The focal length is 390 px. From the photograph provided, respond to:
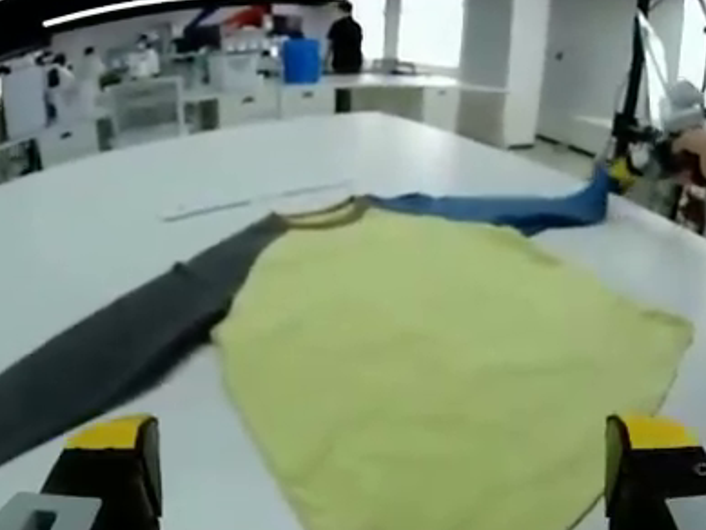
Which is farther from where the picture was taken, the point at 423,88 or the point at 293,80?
the point at 423,88

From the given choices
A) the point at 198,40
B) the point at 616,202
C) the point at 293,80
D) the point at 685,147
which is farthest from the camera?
the point at 198,40

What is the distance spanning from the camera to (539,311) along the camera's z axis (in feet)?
1.018

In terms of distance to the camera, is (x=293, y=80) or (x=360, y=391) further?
(x=293, y=80)

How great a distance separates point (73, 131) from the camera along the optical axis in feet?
5.552

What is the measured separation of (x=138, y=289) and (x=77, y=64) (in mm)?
6808

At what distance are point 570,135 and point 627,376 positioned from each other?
5.196 meters

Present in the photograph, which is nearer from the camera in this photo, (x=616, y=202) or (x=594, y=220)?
(x=594, y=220)

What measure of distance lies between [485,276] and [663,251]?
1.022ft

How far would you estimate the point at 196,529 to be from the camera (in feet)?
0.501

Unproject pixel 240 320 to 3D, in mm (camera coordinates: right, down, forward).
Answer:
(-89, 44, 294)

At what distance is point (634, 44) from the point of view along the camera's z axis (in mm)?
593

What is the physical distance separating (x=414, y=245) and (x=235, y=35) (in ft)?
19.504

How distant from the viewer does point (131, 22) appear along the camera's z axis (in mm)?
4704

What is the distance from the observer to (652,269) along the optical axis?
1.212 feet

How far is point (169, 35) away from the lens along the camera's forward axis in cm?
487.0

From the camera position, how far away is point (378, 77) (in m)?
3.350

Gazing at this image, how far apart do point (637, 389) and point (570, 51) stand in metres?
5.382

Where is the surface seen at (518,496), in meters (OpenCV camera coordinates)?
(0.088, 0.128, 0.169)

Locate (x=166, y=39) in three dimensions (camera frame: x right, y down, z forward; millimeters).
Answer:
(-3070, -3562, 4868)

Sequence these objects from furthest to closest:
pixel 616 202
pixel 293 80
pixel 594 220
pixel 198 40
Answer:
pixel 198 40
pixel 293 80
pixel 616 202
pixel 594 220

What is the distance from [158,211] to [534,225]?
20.35 inches

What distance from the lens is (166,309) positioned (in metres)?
0.302
